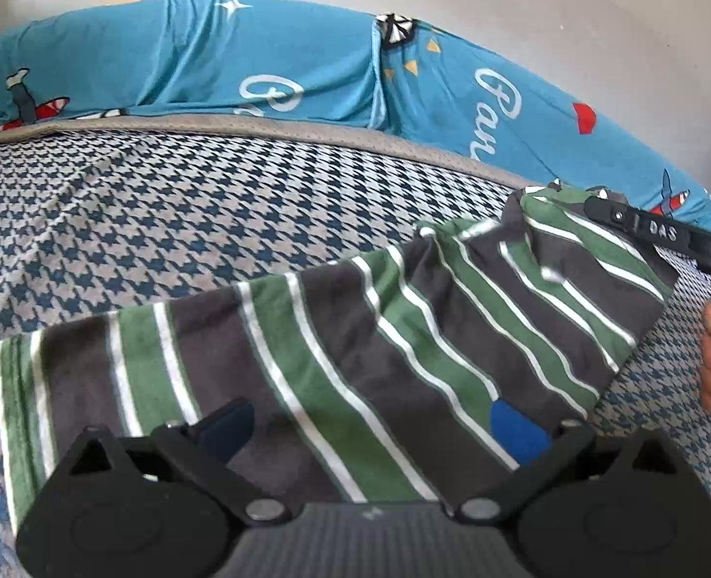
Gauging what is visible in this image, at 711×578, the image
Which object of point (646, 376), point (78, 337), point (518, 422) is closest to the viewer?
point (518, 422)

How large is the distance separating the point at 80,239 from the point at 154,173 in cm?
10.4

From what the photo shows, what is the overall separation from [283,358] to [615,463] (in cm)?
16.2

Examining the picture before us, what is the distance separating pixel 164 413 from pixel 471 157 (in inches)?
17.98

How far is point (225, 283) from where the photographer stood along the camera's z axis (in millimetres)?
226

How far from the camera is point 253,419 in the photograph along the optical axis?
0.127 meters

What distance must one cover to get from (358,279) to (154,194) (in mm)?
193

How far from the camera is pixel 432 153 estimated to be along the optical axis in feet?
1.420

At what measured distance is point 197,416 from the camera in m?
0.157

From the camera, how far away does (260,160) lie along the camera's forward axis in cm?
33.9

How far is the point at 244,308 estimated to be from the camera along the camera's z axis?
0.197 meters

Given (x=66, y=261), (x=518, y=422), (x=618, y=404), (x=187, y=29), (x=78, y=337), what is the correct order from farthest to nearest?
(x=187, y=29)
(x=618, y=404)
(x=66, y=261)
(x=78, y=337)
(x=518, y=422)

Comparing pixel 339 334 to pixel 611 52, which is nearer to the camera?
pixel 339 334

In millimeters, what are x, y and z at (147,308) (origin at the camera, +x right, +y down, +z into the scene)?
(-113, 9, 176)

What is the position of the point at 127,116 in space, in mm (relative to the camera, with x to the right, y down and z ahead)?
(-273, -211, 342)

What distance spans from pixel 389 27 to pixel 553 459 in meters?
0.472

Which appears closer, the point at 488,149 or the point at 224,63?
the point at 224,63

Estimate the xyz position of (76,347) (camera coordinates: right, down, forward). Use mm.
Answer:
(-146, 27, 149)

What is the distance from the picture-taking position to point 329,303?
21.7 centimetres

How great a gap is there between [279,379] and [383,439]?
6.1 centimetres

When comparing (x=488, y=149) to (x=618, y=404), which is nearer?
(x=618, y=404)

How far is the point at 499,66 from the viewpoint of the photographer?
1.351ft

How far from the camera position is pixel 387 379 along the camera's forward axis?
7.70 inches
